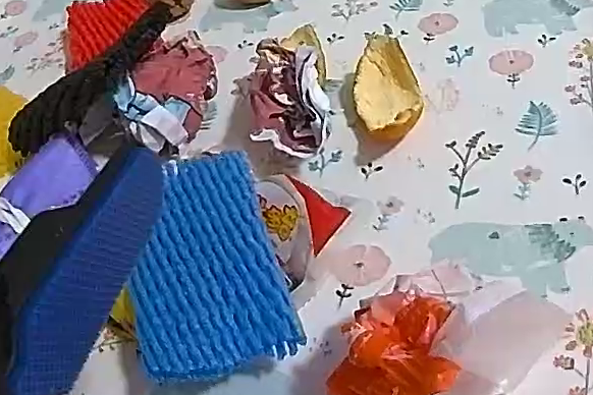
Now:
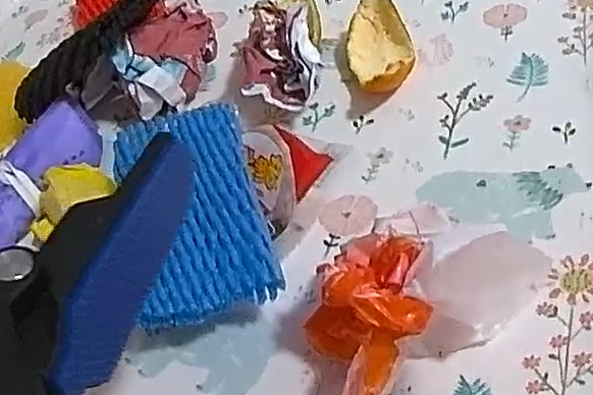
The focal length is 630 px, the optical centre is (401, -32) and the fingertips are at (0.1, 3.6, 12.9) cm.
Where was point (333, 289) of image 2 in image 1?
[362, 349]
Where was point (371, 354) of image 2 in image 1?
out of view
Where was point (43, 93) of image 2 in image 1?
[41, 127]
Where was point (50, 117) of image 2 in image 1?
[48, 153]
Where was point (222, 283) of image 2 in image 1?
[243, 340]
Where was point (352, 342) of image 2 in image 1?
out of view
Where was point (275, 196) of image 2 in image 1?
[289, 248]
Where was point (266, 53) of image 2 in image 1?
[274, 97]
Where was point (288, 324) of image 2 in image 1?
[306, 377]
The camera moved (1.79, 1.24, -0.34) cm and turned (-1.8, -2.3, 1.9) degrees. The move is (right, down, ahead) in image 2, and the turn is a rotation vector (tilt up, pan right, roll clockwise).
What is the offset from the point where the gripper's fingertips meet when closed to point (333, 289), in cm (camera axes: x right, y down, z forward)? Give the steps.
Match in image 1: (362, 349)
Lens distortion: significant, but it mostly cancels in the depth
Without the rotation = (362, 349) rotated by (1.8, 2.3, -1.9) degrees = (400, 323)
Disparity in x = 400 − 333 = 67 px
Pixels from centre = 400 − 401 = -1 px
Depth = (focal length × move right − pixels from centre × move ahead) ÷ disparity = (630 × 1.79 − (-1) × (-0.34)) ÷ 67 = (1127.7 − 0.34) ÷ 67 = 1127.36 ÷ 67 = 16.8 cm
Right of the camera ≈ -2.0 cm
Down from the camera ≈ 9.4 cm
Offset = (right, down, depth) − fingertips = (-2.0, 9.4, 16.8) − (0.1, 3.6, 12.9) = (-2.1, 5.8, 3.9) cm
Would the fingertips close on that exact spot? no
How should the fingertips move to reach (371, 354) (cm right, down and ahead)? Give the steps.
Match in image 1: out of view, so can't triangulate
Depth by eye ≈ 14.9 cm
Right of the camera ≈ -0.8 cm
Down from the camera ≈ 10.6 cm
Offset = (right, down, depth) − fingertips = (-0.8, 10.6, 14.9) − (0.1, 3.6, 12.9) = (-0.9, 7.0, 2.0) cm
Would the fingertips close on that exact spot? no
